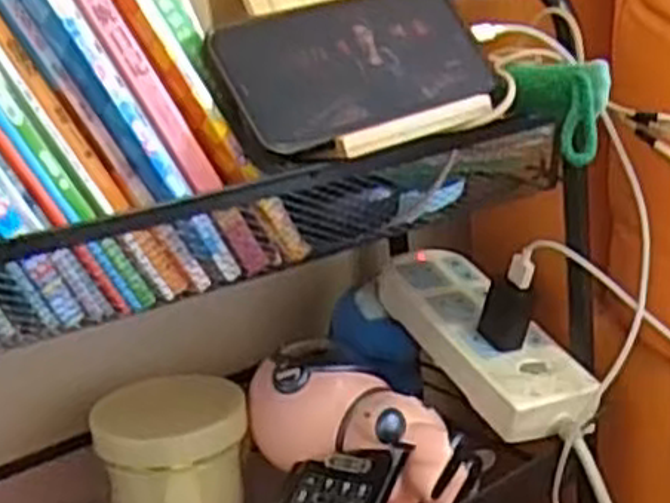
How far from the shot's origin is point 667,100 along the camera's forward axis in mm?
609

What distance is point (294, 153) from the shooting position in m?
0.475

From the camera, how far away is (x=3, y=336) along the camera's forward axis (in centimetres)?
42.9

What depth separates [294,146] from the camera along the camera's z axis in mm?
475

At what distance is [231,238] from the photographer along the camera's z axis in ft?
1.608

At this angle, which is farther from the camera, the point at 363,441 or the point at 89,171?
the point at 363,441

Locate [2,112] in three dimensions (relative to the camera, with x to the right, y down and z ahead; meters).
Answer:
(-0.137, -0.057, 0.421)

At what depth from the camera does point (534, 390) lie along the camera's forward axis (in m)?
0.600

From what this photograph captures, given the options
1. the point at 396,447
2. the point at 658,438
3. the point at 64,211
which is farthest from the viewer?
the point at 658,438

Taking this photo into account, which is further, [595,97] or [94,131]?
[595,97]

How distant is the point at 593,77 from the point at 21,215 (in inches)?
11.32

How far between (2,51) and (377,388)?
1.067 ft

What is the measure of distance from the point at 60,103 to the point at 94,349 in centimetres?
52.6

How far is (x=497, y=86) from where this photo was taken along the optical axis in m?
0.527

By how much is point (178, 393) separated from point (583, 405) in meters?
0.272

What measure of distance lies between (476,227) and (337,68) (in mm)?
311

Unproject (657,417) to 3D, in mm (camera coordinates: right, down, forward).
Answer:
(224, 115, 670)

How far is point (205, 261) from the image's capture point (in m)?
0.489

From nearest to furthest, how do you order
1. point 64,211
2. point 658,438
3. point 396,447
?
point 64,211
point 396,447
point 658,438

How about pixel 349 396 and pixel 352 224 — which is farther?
pixel 349 396

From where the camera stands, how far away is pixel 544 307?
0.649 meters

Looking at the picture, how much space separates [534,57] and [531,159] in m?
0.083

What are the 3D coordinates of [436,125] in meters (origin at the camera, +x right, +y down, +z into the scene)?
(0.051, -0.063, 0.494)
